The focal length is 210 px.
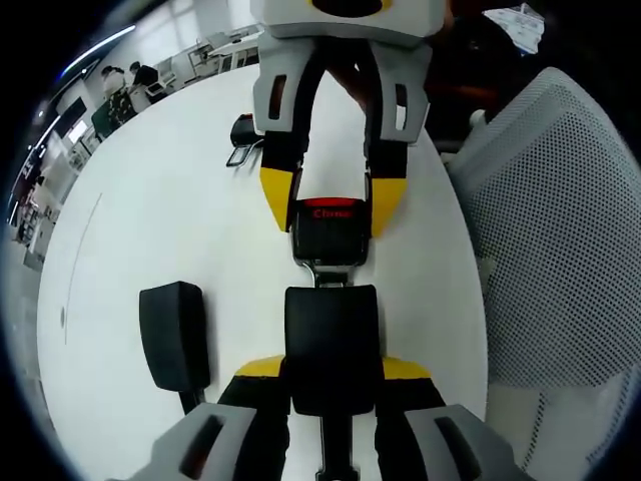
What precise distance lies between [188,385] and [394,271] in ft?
0.518

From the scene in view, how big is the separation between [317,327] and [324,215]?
6.8 centimetres

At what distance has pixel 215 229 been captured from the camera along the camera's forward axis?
0.514 feet

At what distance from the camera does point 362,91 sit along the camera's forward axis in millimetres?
110

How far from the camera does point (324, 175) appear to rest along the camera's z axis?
0.572ft

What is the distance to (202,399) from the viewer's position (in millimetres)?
105

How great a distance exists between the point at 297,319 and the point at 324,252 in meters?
0.045

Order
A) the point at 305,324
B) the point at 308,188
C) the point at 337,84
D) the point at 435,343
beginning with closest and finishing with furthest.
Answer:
1. the point at 305,324
2. the point at 435,343
3. the point at 308,188
4. the point at 337,84

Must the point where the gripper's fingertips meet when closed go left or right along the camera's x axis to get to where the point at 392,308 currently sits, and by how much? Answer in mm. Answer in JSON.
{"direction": "right", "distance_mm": 37}

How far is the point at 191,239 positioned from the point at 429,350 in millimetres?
202

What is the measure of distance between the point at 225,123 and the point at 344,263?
0.252 metres

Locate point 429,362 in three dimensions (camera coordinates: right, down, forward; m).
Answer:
(0.066, 0.071, 0.116)

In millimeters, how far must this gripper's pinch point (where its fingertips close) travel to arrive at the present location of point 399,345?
42

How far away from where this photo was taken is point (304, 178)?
6.83 inches

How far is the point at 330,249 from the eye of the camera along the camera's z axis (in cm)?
12.9

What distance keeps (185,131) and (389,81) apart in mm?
307

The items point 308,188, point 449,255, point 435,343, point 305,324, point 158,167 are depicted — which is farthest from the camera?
point 158,167

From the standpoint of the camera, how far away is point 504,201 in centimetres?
13.4

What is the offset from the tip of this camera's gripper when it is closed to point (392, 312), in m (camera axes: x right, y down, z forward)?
(0.037, -0.021, 0.015)

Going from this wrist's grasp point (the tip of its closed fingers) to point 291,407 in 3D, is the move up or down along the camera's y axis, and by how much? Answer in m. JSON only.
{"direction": "down", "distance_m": 0.037}

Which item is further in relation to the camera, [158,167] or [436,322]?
[158,167]

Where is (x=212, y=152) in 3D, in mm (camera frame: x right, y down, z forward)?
(-134, -117, 197)

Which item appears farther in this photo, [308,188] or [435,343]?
[308,188]

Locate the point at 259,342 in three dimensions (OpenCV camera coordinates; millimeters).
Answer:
(-45, 57, 124)

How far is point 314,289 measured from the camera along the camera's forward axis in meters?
0.110

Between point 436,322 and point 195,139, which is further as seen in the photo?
point 195,139

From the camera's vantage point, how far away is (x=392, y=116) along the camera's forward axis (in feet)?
0.309
